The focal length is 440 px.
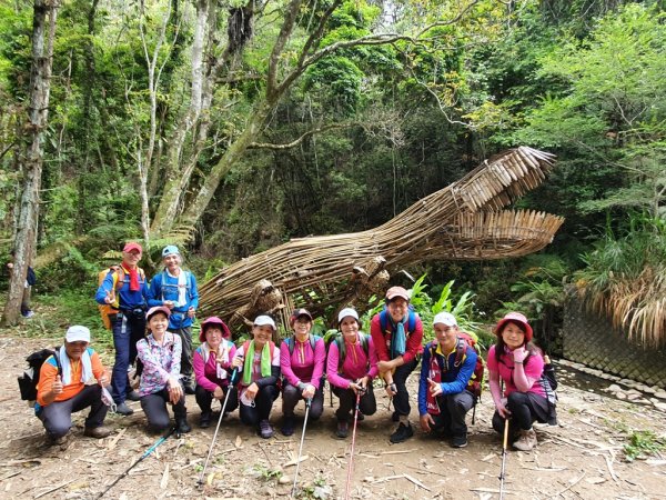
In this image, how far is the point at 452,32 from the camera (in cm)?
857

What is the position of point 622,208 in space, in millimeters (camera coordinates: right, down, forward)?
(5772, -831, 8688)

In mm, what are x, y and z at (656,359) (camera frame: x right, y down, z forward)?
(4797, 1621, 6453)

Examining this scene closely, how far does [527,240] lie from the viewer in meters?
4.83

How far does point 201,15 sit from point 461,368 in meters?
7.78

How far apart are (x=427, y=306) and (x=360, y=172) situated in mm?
4640

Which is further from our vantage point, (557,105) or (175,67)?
(175,67)

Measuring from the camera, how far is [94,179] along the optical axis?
10.8m

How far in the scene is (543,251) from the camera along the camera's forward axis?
31.8 ft

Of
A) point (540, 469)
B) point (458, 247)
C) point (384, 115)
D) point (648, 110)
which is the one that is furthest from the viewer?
point (384, 115)

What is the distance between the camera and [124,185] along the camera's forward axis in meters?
11.5

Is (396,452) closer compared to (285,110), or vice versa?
(396,452)

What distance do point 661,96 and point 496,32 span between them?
111 inches

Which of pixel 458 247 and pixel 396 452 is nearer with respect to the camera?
pixel 396 452

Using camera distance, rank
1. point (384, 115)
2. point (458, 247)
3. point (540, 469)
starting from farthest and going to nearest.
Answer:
point (384, 115) > point (458, 247) > point (540, 469)

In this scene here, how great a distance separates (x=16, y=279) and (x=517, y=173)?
25.4ft

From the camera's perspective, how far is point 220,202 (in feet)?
40.2

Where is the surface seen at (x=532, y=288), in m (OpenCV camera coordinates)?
(4.13, 0.79, 9.02)

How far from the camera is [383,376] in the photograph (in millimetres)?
3832

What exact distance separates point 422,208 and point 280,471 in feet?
10.5

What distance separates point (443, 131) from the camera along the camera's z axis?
1041 centimetres

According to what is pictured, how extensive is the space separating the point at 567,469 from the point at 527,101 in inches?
343

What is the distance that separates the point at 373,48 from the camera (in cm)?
1021
